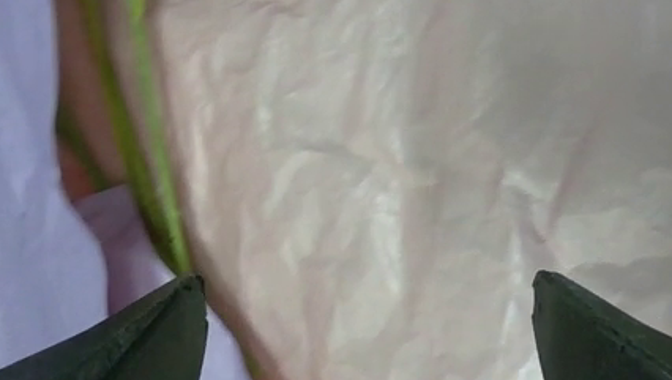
Along the camera's viewing axis, pixel (x=2, y=251) is 0.345m out.
The camera is separated from pixel (x=352, y=339) by 0.300m.
Pixel (x=223, y=325) lies at roughly 0.328m from the camera.
Pixel (x=30, y=175) lies at roughly 0.305m from the camera.
